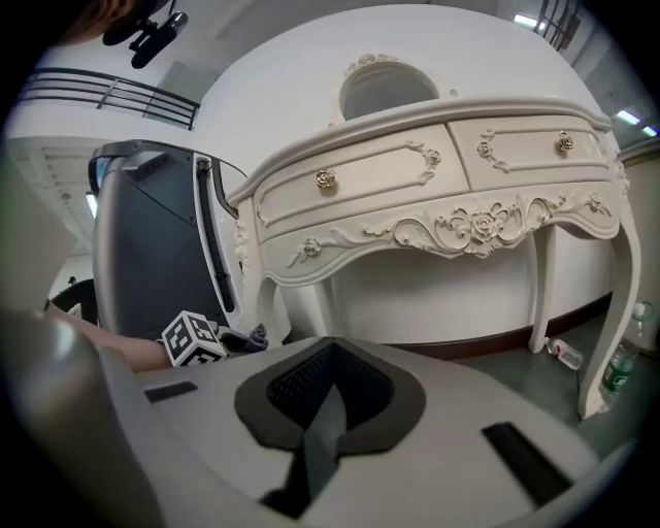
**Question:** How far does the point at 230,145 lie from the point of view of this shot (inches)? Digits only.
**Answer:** 38

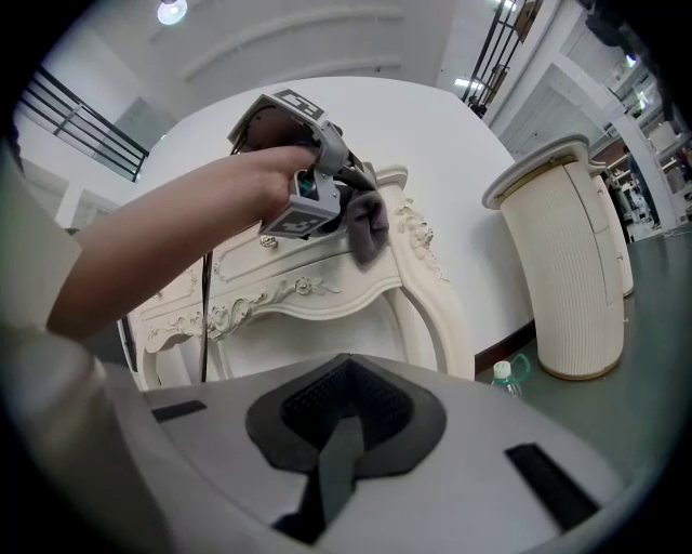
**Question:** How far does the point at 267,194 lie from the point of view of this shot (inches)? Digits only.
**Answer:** 5

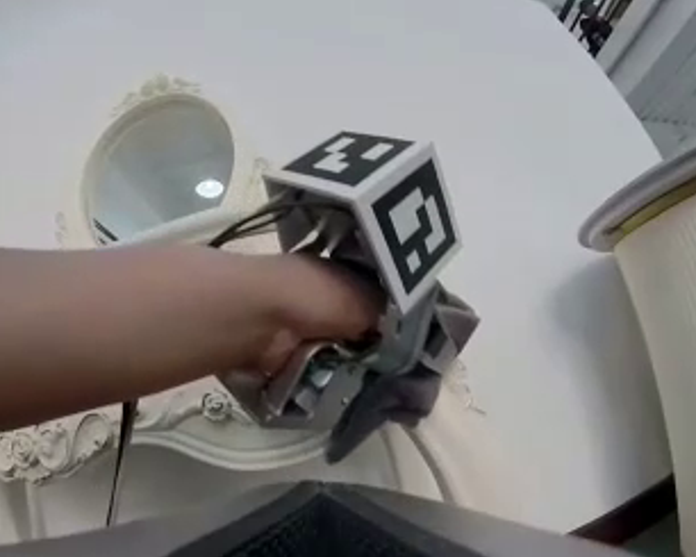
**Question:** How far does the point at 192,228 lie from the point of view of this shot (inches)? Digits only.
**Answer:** 12

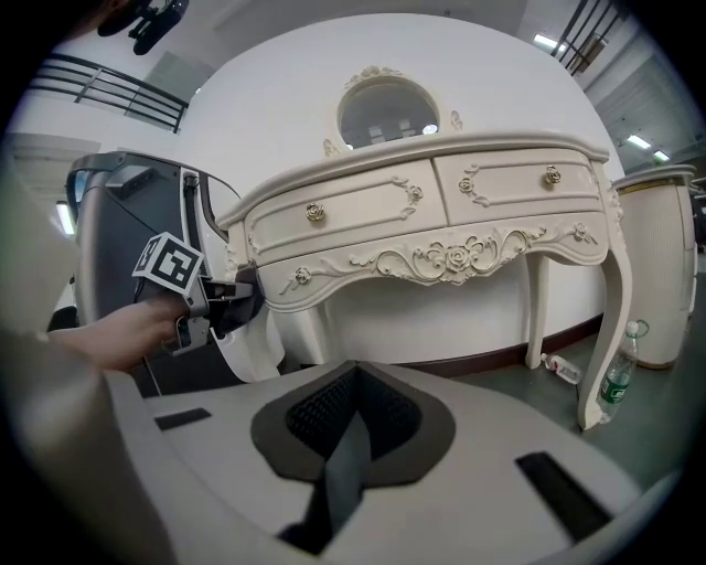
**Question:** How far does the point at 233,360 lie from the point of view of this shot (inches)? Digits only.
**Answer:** 16

